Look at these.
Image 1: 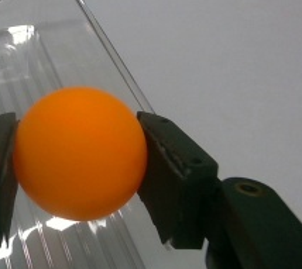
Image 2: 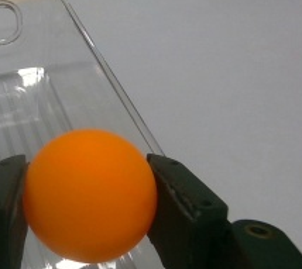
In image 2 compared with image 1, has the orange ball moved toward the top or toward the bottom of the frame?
Toward the bottom.
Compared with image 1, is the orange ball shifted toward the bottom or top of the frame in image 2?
Bottom.
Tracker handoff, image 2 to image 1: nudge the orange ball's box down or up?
Up.
